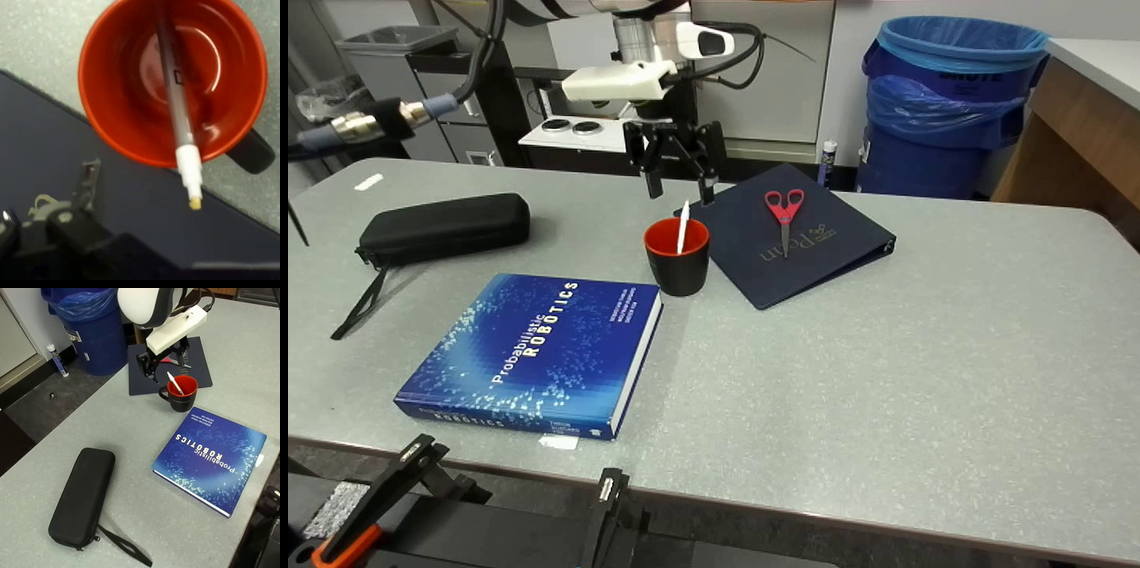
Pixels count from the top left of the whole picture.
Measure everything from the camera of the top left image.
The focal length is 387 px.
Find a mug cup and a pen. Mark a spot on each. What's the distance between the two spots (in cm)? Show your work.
Mug cup: at (119, 91), depth ~ 23.5 cm
Pen: at (179, 107), depth ~ 19.6 cm
Difference across the image ~ 3.3 cm
Depth difference = 23.5 - 19.6 = 3.9 cm
Straight-line distance = sqrt(difference across the image**2 + depth difference**2) = sqrt(3.3**2 + 3.9**2) = 5.1 cm
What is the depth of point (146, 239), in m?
0.280
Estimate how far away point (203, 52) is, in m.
0.249
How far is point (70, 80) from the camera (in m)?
0.277
